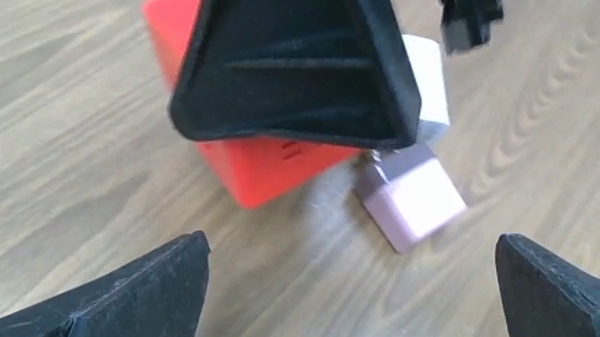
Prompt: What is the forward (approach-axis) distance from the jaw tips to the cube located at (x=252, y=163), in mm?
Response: roughly 34 millimeters

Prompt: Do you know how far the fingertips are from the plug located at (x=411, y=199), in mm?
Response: roughly 120 millimeters

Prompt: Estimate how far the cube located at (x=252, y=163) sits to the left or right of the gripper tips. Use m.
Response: 0.033 meters left

